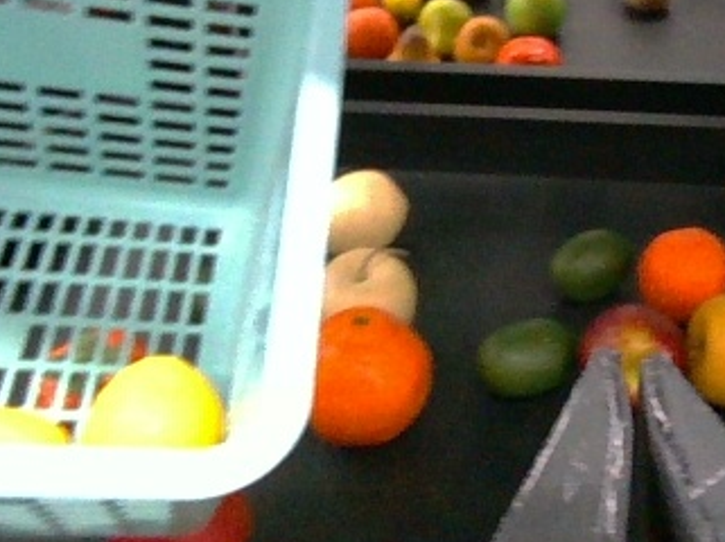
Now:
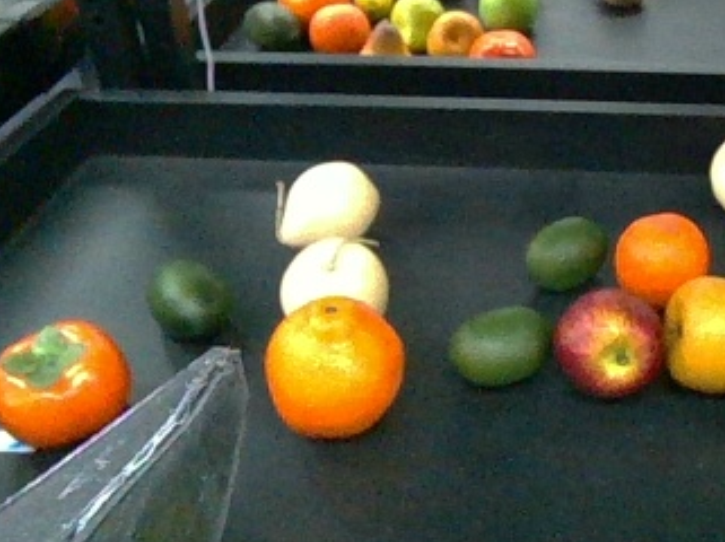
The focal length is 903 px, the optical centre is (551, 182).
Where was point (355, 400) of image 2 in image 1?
[384, 410]
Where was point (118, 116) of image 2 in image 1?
hidden
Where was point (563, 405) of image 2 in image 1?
hidden
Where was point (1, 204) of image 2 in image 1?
hidden
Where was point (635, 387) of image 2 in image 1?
hidden
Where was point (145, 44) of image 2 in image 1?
hidden
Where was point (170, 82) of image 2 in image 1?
hidden
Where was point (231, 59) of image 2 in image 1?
hidden
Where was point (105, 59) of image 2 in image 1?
hidden
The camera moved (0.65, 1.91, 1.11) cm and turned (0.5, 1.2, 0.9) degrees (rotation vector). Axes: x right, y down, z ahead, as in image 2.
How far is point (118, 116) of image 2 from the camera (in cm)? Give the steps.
Match in image 1: hidden, so can't triangulate
Depth ≈ 100.9 cm
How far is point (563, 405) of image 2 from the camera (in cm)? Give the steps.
Match in image 1: hidden, so can't triangulate
Depth ≈ 67.7 cm
